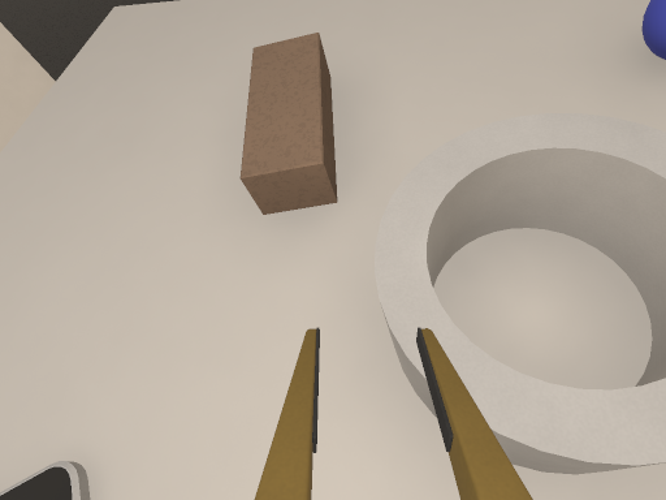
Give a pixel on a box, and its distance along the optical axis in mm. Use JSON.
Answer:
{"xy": [289, 126], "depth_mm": 194}

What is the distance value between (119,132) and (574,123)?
26.0 cm

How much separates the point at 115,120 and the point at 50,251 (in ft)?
0.333

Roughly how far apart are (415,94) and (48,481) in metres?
0.242

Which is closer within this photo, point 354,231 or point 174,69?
point 354,231

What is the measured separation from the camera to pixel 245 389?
0.549 feet

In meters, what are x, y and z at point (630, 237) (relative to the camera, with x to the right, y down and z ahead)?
(0.104, -0.004, 0.146)

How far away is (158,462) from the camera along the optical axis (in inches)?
6.32

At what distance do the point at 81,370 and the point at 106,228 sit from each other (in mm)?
79

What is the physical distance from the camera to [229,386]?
0.556 feet

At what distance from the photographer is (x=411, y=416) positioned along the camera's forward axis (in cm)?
14.9

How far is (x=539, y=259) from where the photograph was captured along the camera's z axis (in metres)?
0.167

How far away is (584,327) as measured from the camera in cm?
15.1

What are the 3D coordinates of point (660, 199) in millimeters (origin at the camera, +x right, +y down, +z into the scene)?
(99, -15, 127)

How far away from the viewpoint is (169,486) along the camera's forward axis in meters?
0.155

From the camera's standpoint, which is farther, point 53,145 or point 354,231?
point 53,145

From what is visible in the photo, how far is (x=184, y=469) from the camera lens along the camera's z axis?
15.7 centimetres

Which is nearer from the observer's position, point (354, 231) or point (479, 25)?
point (354, 231)
